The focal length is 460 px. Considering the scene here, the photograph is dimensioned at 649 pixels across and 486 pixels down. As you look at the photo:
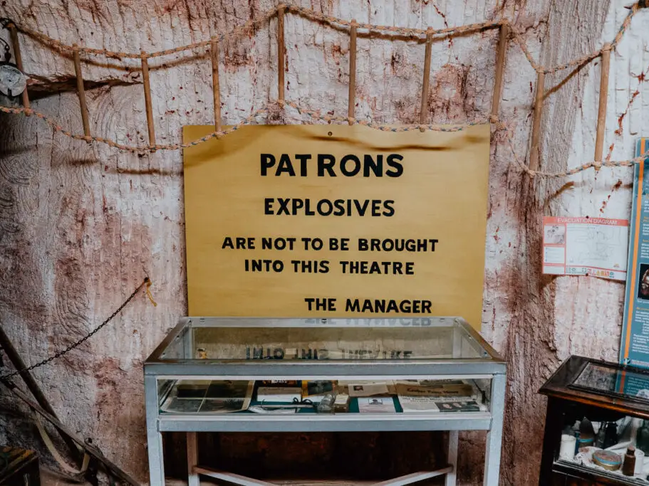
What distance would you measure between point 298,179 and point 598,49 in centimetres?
147

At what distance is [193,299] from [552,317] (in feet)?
6.01

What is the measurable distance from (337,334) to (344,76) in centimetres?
133

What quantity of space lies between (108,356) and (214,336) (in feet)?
2.41

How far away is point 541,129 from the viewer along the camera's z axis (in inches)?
88.4

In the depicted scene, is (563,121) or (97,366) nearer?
(563,121)

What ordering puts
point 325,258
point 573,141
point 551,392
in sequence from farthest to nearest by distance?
1. point 325,258
2. point 573,141
3. point 551,392

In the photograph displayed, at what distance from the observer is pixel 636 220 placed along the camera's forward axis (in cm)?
196

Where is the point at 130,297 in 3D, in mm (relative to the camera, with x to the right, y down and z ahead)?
(-1076, 304, 2518)

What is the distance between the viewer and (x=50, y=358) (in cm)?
231

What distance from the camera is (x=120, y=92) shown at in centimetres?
240

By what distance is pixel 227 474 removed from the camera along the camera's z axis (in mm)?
2250

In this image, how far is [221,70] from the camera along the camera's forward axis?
2.36 metres

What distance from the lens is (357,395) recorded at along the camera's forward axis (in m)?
2.01

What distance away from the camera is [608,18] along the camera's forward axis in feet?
6.35

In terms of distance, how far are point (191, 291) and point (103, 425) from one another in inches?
39.3

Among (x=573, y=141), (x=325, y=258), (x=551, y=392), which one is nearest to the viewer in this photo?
(x=551, y=392)

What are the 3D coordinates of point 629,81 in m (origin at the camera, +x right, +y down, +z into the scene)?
(1.28, -0.68, 1.93)

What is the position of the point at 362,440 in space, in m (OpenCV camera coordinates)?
(0.22, 1.16, 2.67)

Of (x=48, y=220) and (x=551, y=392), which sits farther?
(x=48, y=220)

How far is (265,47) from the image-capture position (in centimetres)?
234

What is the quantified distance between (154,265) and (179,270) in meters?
0.14

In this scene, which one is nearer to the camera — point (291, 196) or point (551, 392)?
point (551, 392)
